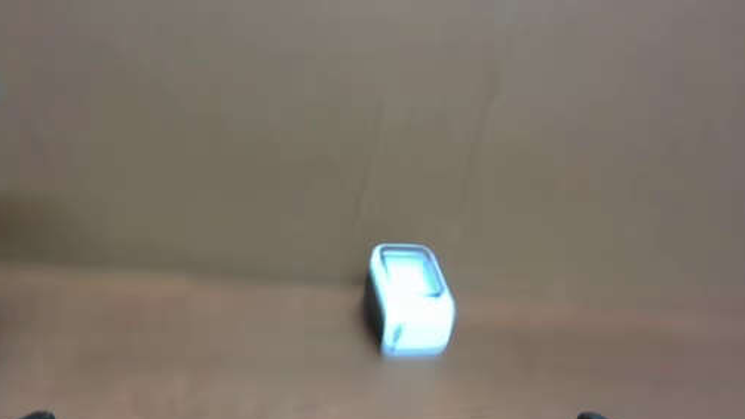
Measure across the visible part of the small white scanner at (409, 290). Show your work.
Real span ≈ 15.1 cm
Opposite edges: (409, 244), (409, 355)
Span in pixels = 355 - 244 = 111 px
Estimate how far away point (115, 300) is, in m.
0.619
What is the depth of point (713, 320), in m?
0.793
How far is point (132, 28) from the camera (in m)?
0.559
